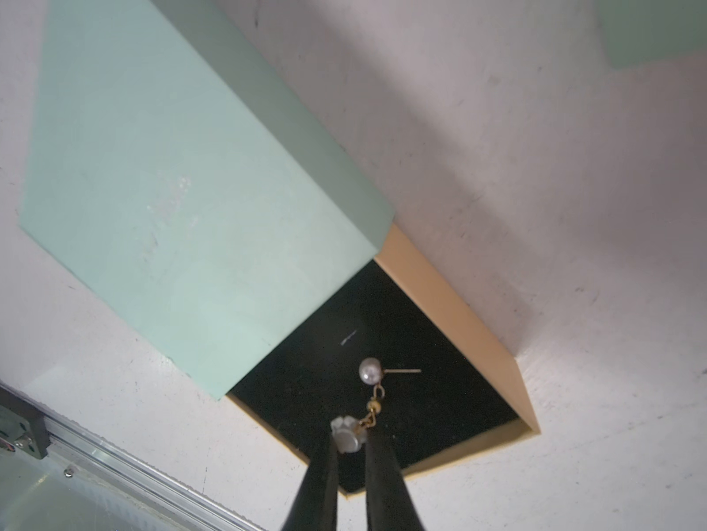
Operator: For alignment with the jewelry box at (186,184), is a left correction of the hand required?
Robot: yes
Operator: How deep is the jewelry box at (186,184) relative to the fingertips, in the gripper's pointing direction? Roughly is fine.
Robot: Approximately 2 centimetres.
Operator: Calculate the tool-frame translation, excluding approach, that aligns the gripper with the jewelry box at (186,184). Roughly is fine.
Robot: Left by 4 centimetres; up by 7 centimetres.
